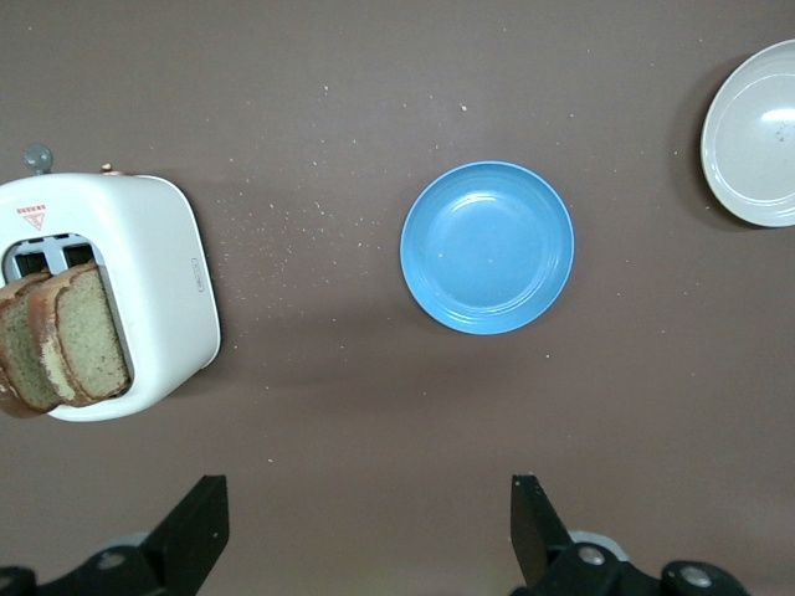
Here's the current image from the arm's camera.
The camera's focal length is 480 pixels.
Query: Say which is nearer to the lens: the bread slice at (76,338) or the blue plate at (487,241). Answer in a sentence.
Result: It's the bread slice.
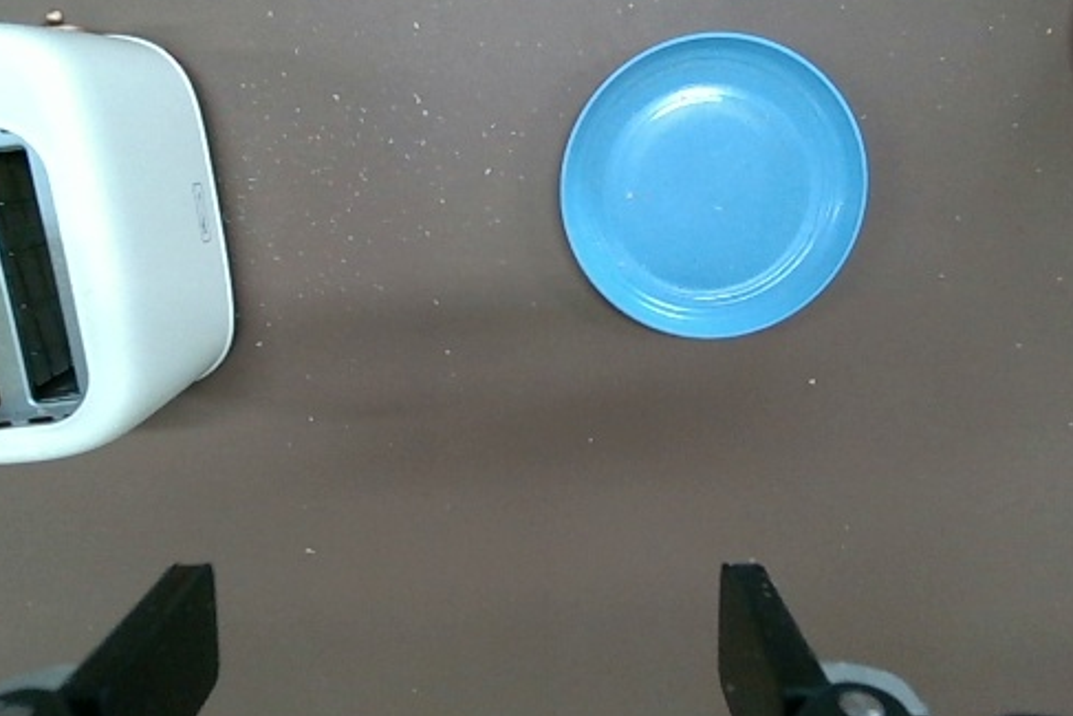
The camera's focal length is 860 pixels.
Query: Say which is nearer to the lens: the toaster at (60,133) or the blue plate at (717,181). Answer in a sentence.
Result: It's the toaster.
